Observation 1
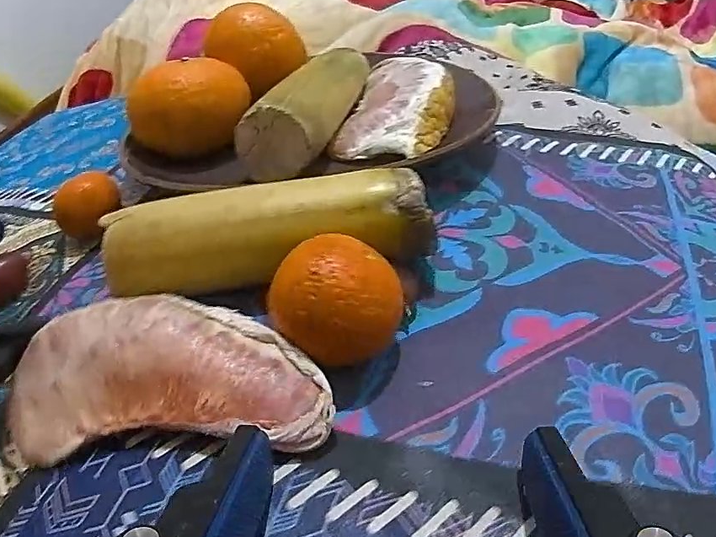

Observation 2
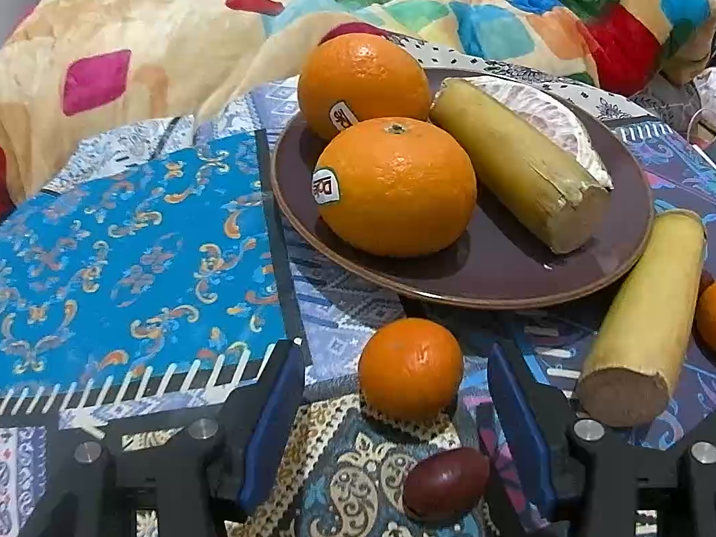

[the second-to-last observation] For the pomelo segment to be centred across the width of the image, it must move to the right.
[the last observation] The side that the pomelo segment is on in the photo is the right.
